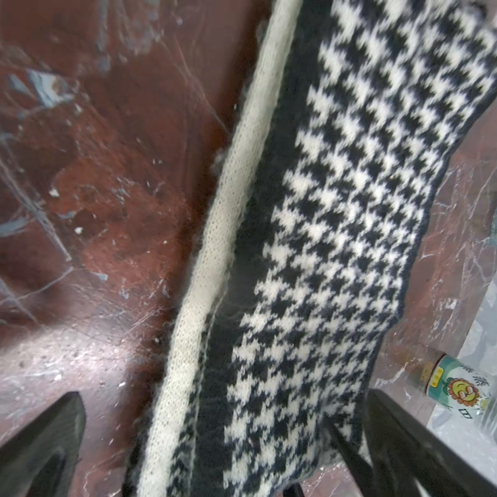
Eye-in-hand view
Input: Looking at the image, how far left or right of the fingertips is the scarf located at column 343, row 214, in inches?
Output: Right: 2.8 inches
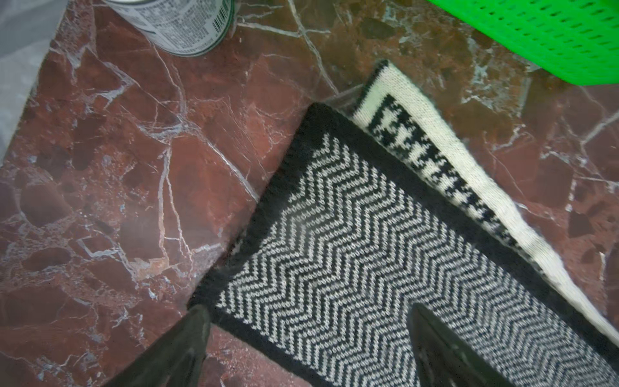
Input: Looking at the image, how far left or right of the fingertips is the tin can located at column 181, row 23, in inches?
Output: Left: 3.1 inches
